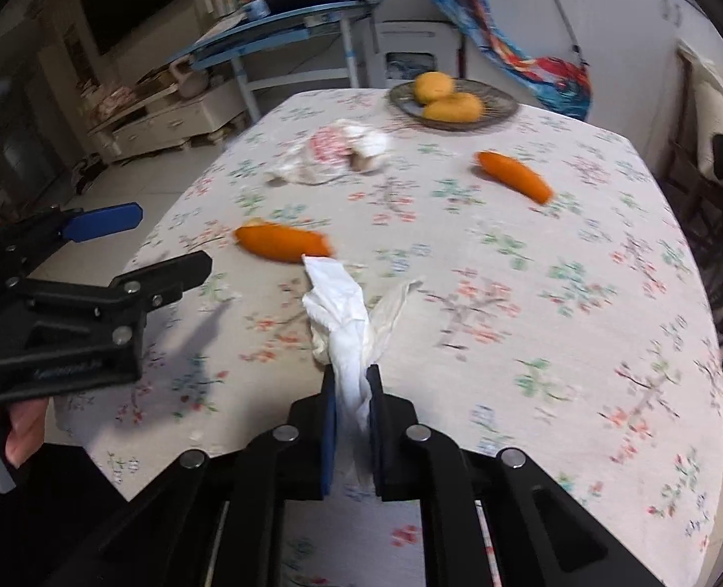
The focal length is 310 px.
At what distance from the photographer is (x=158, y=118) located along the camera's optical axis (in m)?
1.255

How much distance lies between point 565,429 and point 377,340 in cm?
10.3

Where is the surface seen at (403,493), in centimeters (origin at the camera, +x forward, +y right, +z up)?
(6.1, 1.0, -4.8)

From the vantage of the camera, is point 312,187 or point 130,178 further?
point 130,178

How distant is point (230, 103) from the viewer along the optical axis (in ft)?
4.090

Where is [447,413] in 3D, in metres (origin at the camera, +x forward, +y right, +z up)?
(0.123, 0.038, -0.053)

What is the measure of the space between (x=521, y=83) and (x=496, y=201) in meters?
0.972

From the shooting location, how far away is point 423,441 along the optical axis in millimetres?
70

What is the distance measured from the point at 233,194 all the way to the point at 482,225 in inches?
8.18

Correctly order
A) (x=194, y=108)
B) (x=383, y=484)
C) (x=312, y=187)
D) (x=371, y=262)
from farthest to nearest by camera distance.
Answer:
(x=194, y=108) > (x=312, y=187) > (x=371, y=262) > (x=383, y=484)

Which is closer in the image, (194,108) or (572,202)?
(572,202)

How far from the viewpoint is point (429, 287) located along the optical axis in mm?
164

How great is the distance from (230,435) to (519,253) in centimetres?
19.3

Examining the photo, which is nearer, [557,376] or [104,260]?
[557,376]

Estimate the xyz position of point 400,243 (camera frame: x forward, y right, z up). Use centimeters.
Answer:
(18.5, 2.4, 3.1)

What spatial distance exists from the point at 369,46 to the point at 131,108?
5.103 feet

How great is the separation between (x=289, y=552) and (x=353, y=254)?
16.4 centimetres

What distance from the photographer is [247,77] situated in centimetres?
117.4

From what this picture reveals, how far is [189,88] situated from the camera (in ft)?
3.583

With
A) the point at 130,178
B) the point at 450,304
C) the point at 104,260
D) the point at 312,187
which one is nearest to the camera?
the point at 450,304

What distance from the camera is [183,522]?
0.040m

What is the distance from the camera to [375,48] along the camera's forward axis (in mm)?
878

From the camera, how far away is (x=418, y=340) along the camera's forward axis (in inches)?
5.78
